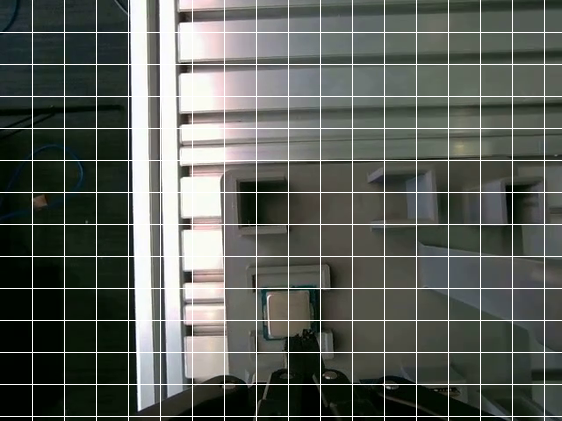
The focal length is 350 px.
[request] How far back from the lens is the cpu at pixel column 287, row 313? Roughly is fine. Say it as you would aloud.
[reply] nine inches
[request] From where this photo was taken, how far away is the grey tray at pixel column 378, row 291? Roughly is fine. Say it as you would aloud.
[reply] ten inches
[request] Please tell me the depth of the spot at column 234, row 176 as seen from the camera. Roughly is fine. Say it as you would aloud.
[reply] nine inches
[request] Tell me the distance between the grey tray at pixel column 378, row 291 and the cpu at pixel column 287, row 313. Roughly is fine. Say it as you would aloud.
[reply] three inches
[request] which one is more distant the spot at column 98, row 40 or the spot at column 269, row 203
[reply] the spot at column 98, row 40
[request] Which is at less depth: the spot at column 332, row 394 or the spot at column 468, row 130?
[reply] the spot at column 332, row 394
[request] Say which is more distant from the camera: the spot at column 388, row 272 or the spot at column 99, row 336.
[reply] the spot at column 99, row 336
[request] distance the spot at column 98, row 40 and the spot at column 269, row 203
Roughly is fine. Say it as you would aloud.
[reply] forty-eight inches
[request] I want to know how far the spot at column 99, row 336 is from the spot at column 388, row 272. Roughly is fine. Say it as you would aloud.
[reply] forty-five inches
